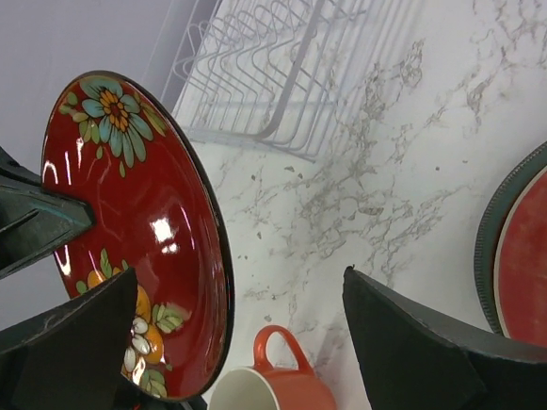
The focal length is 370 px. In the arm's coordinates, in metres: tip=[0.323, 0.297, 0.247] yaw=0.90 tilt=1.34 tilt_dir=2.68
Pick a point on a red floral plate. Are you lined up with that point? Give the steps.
Red floral plate: at (117, 155)
Going straight down, the gripper lands at: (239, 278)
Offset right in the picture ~ -0.048 m
Offset up in the picture ~ 0.064 m
Picture right, in the arm's axes = (cos(yaw), sin(yaw)) = (cos(0.90), sin(0.90)) = (0.622, 0.783)
Picture up, in the arm's axes = (-sin(yaw), cos(yaw)) = (-0.783, 0.622)
Move = offset right * picture right + offset up * picture up = -0.048 * (0.622, 0.783) + 0.064 * (-0.783, 0.622) = (-0.080, 0.002) m
New position = tip + move = (0.323, 0.297) + (-0.080, 0.002) = (0.243, 0.299) m
Length of the move = sqrt((-0.080)**2 + 0.002**2) = 0.080 m
Lined up (within 0.02 m)? 0.080 >= 0.02, so no
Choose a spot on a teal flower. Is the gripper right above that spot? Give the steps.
Teal flower: at (123, 129)
Going straight down, the gripper lands at: (239, 278)
Offset right in the picture ~ -0.033 m
Offset up in the picture ~ 0.068 m
Picture right, in the arm's axes = (cos(yaw), sin(yaw)) = (cos(0.90), sin(0.90)) = (0.622, 0.783)
Picture up, in the arm's axes = (-sin(yaw), cos(yaw)) = (-0.783, 0.622)
Move = offset right * picture right + offset up * picture up = -0.033 * (0.622, 0.783) + 0.068 * (-0.783, 0.622) = (-0.074, 0.016) m
New position = tip + move = (0.323, 0.297) + (-0.074, 0.016) = (0.249, 0.313) m
Length of the move = sqrt((-0.074)**2 + 0.016**2) = 0.076 m
Lined up (within 0.02 m)? 0.076 >= 0.02, so no
